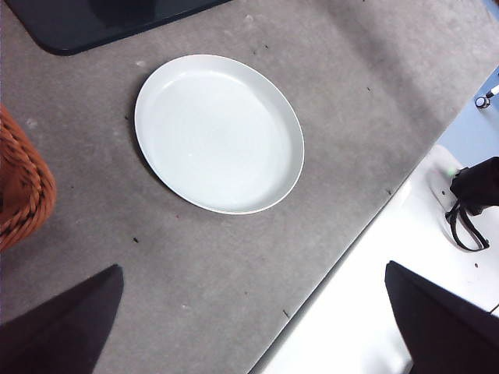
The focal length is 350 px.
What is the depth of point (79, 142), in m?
0.324
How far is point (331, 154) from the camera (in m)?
0.450
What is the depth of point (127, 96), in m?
0.360
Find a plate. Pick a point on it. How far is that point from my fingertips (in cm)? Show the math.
Where the fingertips would meet: at (258, 272), depth ≈ 12.3 cm
Plate: at (219, 132), depth ≈ 38.6 cm
Ahead = object depth − fingertip depth = 38.6 − 12.3 = 26.3 cm
Right of the fingertips ≈ -4.0 cm
Down from the fingertips ≈ -8.9 cm
Distance = √(ahead² + right² + down²) = √(26.3² + (-4.0)² + (-8.9)²) = 28.1 cm
